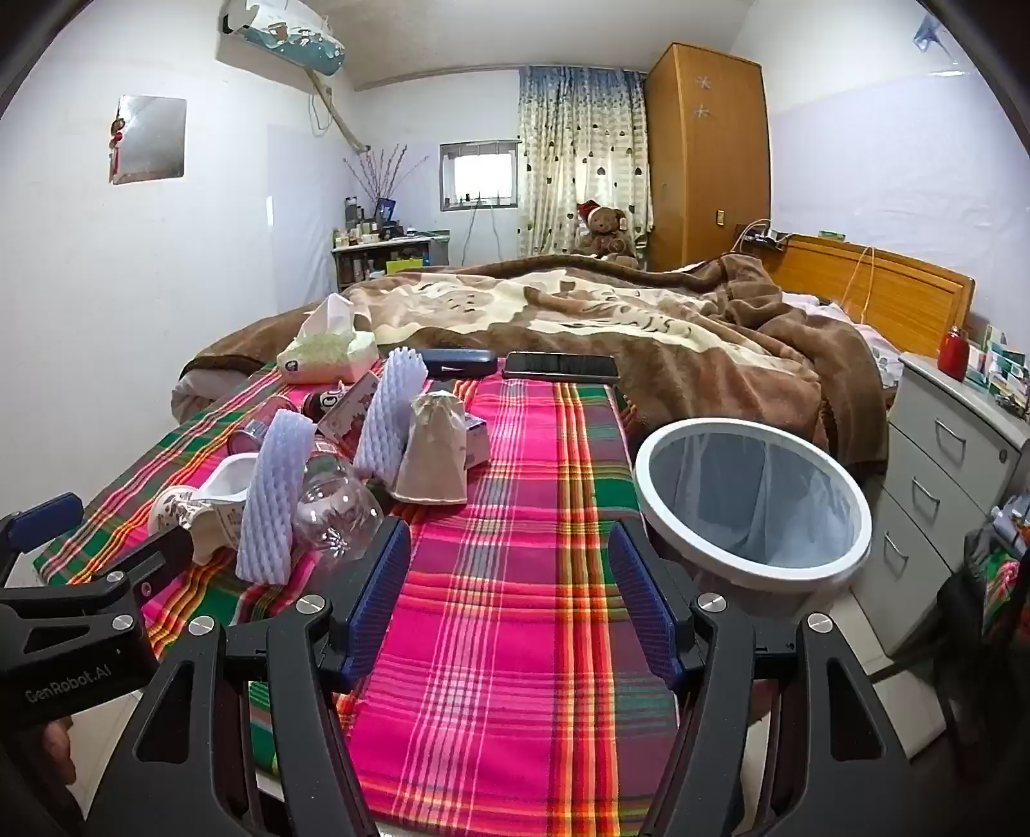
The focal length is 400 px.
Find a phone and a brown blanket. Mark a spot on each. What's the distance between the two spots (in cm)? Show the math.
Phone: pixel (523, 364), depth ≈ 55.6 cm
Brown blanket: pixel (709, 341), depth ≈ 77.3 cm
Offset in the image plane ≈ 43.3 cm
Depth offset = 77.3 - 55.6 = 21.7 cm
Total distance = √(offset in the image plane² + depth offset²) = √(43.3² + 21.7²) = 48.4 cm
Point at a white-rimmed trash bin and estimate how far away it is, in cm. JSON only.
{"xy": [767, 521], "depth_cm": 38.8}
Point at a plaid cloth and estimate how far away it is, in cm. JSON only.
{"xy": [509, 707], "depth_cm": 16.2}
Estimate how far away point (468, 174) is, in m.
2.503
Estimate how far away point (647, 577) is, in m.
0.087
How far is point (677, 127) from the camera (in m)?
1.575
